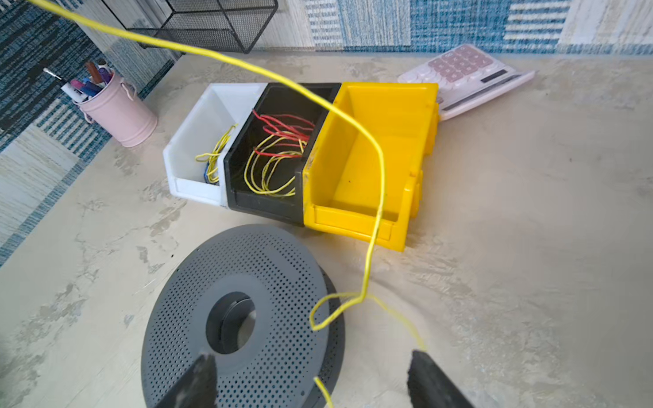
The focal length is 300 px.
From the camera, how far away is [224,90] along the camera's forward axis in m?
0.485

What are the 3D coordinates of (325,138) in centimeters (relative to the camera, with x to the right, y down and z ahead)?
(-0.2, -7.3, 35.5)

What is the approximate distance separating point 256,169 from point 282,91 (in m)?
0.113

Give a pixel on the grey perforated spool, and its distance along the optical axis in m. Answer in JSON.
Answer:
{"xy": [260, 263], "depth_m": 0.310}

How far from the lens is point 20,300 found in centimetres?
48.2

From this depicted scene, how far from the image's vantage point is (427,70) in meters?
0.450

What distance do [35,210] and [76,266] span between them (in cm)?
27.8

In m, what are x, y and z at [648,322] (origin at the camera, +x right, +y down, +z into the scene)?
(0.265, 0.092, 0.260)

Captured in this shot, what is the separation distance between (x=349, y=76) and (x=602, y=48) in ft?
1.157

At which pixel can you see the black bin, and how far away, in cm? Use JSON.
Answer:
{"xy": [260, 198], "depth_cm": 38.5}

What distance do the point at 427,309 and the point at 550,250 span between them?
132mm

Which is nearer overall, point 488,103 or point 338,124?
point 338,124

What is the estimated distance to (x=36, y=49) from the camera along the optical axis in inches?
22.63

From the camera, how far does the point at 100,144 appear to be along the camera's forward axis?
0.713 meters

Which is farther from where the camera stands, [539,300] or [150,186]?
[150,186]

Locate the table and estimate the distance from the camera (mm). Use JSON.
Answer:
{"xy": [559, 240], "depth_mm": 308}

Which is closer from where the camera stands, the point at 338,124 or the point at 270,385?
the point at 270,385

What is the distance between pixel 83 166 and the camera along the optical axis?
0.689 meters

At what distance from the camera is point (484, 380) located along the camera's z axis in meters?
0.268

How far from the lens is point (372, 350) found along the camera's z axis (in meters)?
0.303
